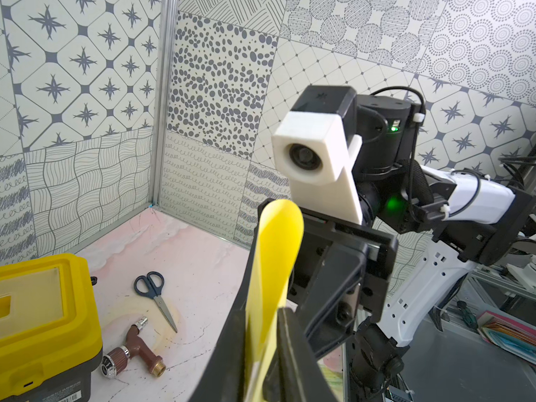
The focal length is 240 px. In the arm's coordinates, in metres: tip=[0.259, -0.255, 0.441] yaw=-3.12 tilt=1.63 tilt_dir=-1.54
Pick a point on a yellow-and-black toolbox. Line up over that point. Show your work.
Yellow-and-black toolbox: pixel (14, 329)
Where the gripper would land: (261, 322)
Offset right in the picture ~ -0.262 m
Offset up in the picture ~ 0.138 m (measured parallel to the ground, though from here the point appears below the landing spot)
Picture right, in the arm's axes = (cos(yaw), sin(yaw)) = (cos(-3.12), sin(-3.12)) = (-1.000, -0.022)
Picture up, in the arm's axes = (-sin(yaw), cos(yaw)) = (0.022, -1.000)
Move = offset right * picture right + offset up * picture up = -0.262 * (-1.000, -0.022) + 0.138 * (0.022, -1.000) = (0.265, -0.132) m
Target = tip + move = (0.259, -0.255) + (0.265, -0.132) = (0.524, -0.387) m
Length of the move = sqrt(0.265**2 + (-0.132)**2) = 0.296 m
Lined up before the move (within 0.02 m)? 0.296 >= 0.02, so no
